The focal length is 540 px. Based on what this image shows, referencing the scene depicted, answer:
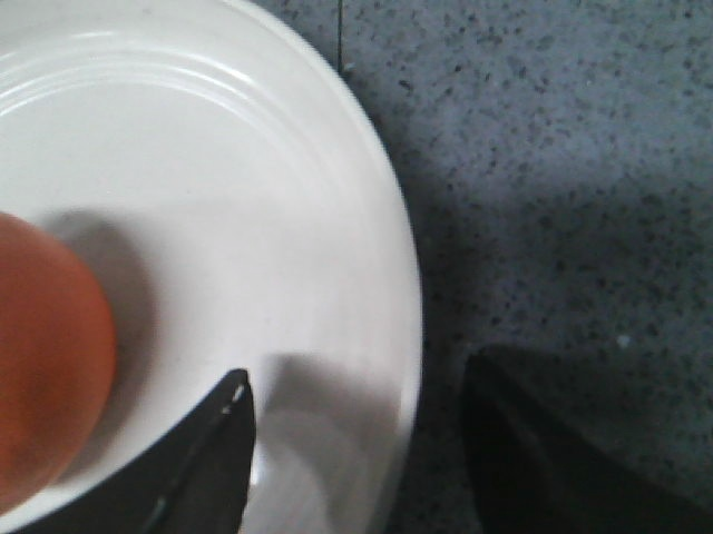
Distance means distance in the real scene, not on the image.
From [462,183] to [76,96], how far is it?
119 mm

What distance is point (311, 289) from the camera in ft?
0.42

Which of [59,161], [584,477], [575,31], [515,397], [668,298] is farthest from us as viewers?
[59,161]

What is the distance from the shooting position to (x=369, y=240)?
0.371 feet

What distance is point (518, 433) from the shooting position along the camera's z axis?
0.279 feet

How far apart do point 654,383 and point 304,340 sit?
7.5 centimetres

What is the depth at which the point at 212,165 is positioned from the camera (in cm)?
14.8

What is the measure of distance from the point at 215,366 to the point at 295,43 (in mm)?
78

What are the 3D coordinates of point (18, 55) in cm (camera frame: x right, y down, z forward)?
(-10.5, -6.1, 16.8)

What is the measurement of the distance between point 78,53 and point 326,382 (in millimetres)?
127

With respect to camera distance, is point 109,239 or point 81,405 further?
point 109,239

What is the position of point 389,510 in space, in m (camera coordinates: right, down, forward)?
(0.006, 0.054, 0.115)

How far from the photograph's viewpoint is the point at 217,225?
0.14m

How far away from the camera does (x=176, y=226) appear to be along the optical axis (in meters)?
0.15

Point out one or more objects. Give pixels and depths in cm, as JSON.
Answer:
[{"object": "orange", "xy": [45, 388], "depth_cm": 10.7}]

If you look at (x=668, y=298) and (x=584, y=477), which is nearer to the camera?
(x=584, y=477)

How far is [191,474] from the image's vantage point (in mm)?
77

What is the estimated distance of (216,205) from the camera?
0.475 ft
